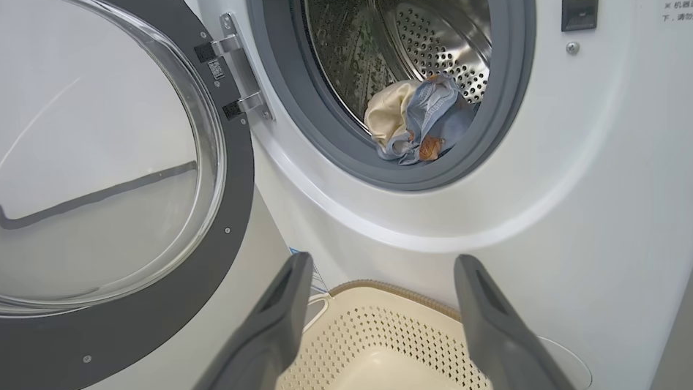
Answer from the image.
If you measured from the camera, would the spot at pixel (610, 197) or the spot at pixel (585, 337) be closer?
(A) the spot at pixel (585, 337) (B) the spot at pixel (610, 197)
(B) the spot at pixel (610, 197)
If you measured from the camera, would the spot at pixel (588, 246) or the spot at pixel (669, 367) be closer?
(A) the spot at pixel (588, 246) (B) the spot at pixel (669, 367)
(A) the spot at pixel (588, 246)
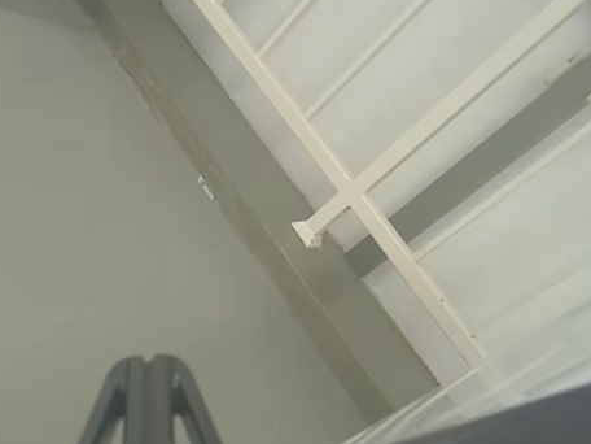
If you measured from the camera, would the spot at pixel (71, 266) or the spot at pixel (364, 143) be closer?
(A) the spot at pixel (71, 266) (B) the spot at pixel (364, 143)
(A) the spot at pixel (71, 266)
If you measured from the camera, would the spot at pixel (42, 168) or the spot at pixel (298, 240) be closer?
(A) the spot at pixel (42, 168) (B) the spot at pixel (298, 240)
(A) the spot at pixel (42, 168)
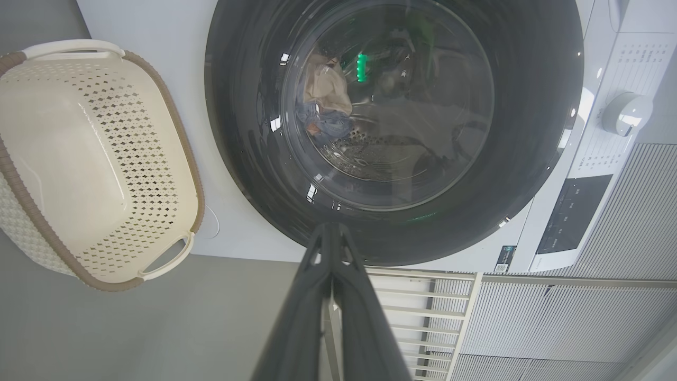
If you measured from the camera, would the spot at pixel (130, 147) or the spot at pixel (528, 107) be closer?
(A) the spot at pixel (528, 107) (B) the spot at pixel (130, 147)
(A) the spot at pixel (528, 107)
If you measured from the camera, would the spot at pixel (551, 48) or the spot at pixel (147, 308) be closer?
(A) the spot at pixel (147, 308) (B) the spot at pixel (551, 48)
(B) the spot at pixel (551, 48)
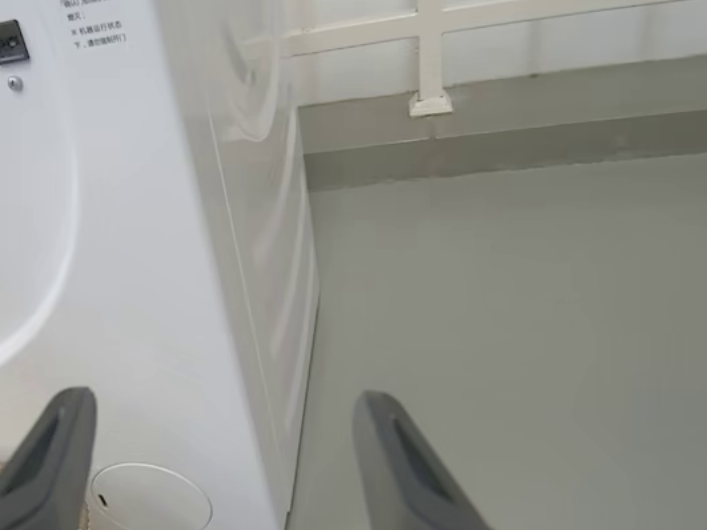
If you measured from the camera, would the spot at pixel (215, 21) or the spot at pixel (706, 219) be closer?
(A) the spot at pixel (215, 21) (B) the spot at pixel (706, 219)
(A) the spot at pixel (215, 21)
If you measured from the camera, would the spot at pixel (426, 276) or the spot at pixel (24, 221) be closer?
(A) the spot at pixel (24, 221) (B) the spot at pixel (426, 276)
(A) the spot at pixel (24, 221)
